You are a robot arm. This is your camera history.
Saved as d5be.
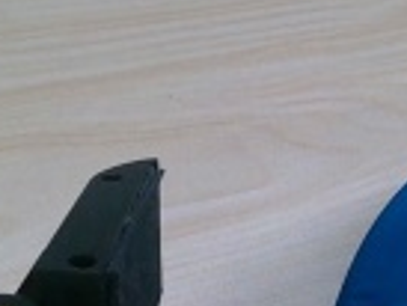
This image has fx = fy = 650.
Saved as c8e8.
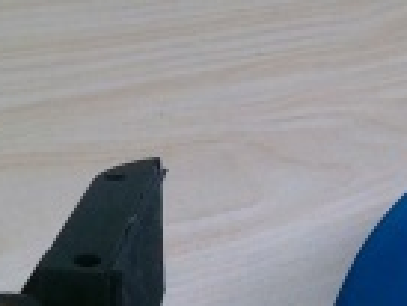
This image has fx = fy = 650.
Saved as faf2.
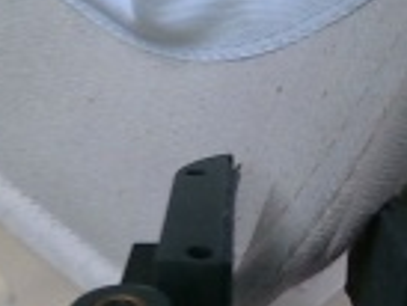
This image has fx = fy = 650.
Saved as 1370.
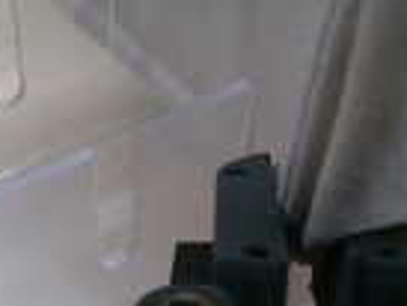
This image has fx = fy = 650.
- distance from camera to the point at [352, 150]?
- Estimated at 8.7 cm.
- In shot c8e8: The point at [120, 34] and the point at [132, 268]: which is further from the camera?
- That would be the point at [120, 34].
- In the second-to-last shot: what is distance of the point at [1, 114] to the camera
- I'd say 18.4 cm.
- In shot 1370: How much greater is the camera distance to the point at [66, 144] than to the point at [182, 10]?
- By about 4.2 cm.
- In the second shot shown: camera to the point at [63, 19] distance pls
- Around 24.9 cm.
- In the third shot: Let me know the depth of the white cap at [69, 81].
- It's roughly 17.6 cm from the lens.
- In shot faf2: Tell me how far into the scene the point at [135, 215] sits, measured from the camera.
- Estimated at 16.2 cm.
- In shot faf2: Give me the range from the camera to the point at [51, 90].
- Depth: 17.8 cm.
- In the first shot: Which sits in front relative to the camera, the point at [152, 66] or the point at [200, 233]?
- The point at [200, 233] is closer to the camera.
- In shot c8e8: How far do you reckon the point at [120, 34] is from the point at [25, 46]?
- That's roughly 3.4 cm.
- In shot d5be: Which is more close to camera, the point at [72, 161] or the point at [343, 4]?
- Closer: the point at [72, 161]
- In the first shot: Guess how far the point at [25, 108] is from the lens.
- It's roughly 21.1 cm from the lens.
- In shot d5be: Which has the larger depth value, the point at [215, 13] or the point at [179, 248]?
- The point at [215, 13] is further away.
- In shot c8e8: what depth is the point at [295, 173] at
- It's about 20.0 cm away.
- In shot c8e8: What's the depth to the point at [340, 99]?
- Close to 22.4 cm.
